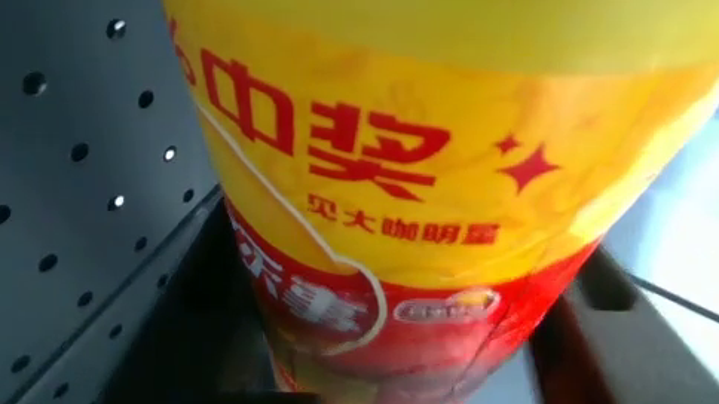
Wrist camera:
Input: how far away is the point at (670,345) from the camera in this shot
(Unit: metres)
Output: 0.077 metres
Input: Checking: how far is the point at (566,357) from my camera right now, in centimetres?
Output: 8.2 centimetres
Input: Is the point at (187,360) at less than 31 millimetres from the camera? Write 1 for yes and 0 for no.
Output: 0
